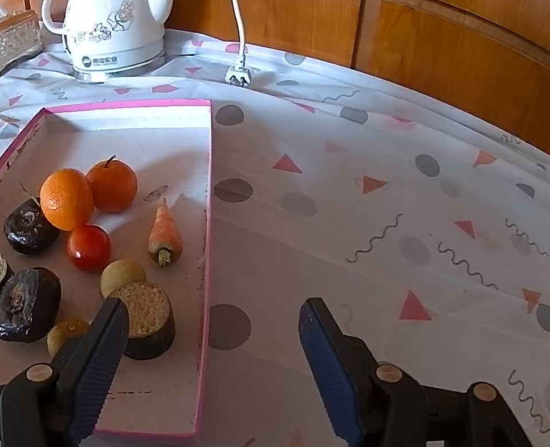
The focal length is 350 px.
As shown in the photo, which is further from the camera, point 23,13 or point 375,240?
point 23,13

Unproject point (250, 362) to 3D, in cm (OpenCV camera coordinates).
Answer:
(-1.1, 7.7, 18.3)

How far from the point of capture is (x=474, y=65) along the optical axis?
0.394 meters

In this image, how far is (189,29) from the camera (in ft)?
1.668

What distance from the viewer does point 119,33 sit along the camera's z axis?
0.387 meters

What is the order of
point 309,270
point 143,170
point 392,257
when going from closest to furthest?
point 309,270
point 392,257
point 143,170

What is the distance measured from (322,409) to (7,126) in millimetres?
433

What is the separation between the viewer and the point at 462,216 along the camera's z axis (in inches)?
12.32

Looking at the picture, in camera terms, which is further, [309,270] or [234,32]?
[234,32]

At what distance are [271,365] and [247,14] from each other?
19.14 inches

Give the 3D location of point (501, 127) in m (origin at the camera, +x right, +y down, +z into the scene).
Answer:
(0.344, -0.133, 0.430)

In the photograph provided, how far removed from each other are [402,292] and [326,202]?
9.9 centimetres

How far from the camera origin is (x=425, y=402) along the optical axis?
0.224 ft

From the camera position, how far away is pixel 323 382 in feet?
0.303

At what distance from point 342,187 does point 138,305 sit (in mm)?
211

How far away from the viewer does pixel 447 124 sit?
0.407m

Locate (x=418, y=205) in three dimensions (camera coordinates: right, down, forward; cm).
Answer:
(13.7, -1.6, 31.3)

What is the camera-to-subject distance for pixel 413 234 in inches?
11.20

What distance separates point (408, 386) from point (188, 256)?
0.175 m

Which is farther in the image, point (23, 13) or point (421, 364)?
point (23, 13)

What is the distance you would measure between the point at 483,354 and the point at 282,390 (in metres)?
0.151

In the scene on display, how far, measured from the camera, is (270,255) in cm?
24.1

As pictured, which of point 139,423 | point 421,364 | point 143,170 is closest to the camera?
point 139,423
